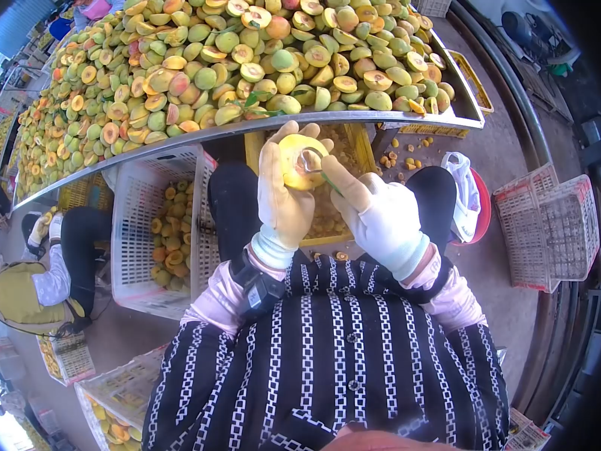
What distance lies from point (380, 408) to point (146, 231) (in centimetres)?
98.4

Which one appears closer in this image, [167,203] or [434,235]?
[434,235]

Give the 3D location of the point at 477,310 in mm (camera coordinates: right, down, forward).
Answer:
(264, 121, 246)

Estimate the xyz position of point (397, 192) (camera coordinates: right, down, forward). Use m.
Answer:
(0.111, -0.037, 0.244)

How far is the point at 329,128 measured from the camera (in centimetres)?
85.5

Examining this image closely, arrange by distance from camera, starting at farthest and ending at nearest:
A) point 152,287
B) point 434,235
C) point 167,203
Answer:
1. point 167,203
2. point 152,287
3. point 434,235

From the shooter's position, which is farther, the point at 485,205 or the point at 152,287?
the point at 152,287

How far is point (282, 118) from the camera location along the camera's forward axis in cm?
44.4

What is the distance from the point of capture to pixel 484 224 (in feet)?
1.95

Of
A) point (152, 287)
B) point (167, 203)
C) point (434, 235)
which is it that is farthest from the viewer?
point (167, 203)

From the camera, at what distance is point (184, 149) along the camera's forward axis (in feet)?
2.14

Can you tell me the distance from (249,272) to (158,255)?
0.77 meters

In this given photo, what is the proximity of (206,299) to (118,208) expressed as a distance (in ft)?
2.08

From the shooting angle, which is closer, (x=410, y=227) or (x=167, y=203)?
(x=410, y=227)

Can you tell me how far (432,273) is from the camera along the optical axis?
0.24 meters

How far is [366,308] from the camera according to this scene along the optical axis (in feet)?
0.84

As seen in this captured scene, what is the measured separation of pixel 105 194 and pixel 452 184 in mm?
1329

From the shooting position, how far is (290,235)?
26.8 centimetres

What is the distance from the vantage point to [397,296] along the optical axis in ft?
0.91

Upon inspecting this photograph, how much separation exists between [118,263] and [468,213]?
1134 millimetres

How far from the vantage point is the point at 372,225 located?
0.770 ft

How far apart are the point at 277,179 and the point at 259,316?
0.16 meters

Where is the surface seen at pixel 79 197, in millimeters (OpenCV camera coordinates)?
(-1279, -168, 872)
